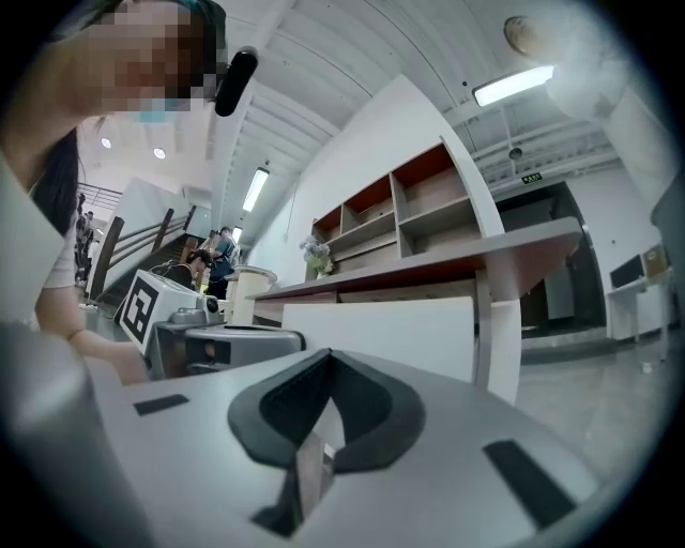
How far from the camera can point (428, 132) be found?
658 millimetres

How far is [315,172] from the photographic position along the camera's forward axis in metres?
1.817

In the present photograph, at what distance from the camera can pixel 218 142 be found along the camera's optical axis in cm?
152.5

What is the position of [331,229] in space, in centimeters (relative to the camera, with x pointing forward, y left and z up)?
(110.4, 6.8, 30.2)

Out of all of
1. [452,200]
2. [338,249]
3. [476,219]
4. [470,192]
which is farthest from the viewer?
[338,249]

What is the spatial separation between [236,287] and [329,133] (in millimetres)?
2297

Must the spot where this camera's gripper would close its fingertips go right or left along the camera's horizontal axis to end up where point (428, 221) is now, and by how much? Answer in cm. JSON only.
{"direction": "right", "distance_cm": 30.3}

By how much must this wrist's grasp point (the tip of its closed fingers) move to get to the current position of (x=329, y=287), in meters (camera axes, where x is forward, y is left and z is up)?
(0.153, 0.012, 0.029)

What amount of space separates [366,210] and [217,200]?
3342 millimetres

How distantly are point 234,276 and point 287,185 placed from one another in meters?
1.884

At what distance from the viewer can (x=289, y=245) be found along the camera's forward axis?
6.051ft

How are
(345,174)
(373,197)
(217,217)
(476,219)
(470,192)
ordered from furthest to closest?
(217,217) → (345,174) → (373,197) → (476,219) → (470,192)

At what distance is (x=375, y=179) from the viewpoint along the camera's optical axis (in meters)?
0.927

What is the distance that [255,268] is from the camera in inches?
54.11

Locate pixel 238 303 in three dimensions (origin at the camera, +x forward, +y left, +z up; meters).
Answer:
(1.266, 0.898, -0.268)

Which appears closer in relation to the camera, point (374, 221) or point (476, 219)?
point (476, 219)

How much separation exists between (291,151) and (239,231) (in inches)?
99.38

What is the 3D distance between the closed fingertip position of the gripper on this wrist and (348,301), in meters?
0.155

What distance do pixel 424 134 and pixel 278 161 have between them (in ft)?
7.388

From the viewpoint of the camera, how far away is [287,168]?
228.2 cm

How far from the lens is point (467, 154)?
477 mm

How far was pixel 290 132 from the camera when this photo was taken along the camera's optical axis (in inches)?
66.83

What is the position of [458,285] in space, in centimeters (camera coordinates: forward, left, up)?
(14.3, -12.0, -1.3)

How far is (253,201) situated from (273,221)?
52.5cm

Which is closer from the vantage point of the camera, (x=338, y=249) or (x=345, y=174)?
(x=338, y=249)

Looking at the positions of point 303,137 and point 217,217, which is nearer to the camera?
point 303,137
